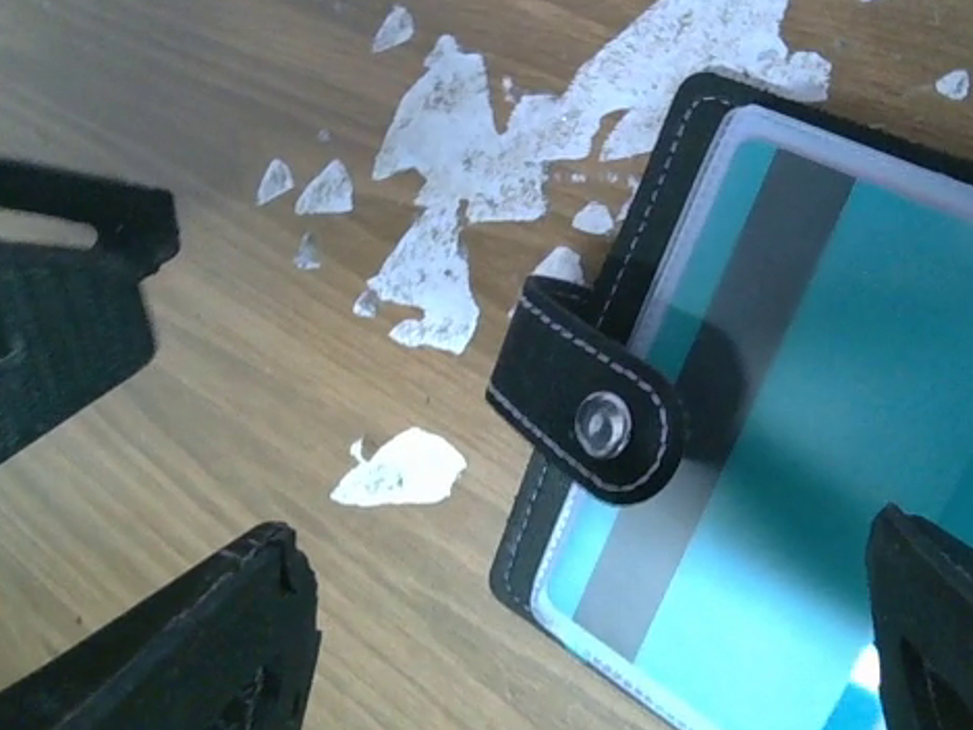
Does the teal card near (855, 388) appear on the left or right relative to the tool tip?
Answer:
Right.
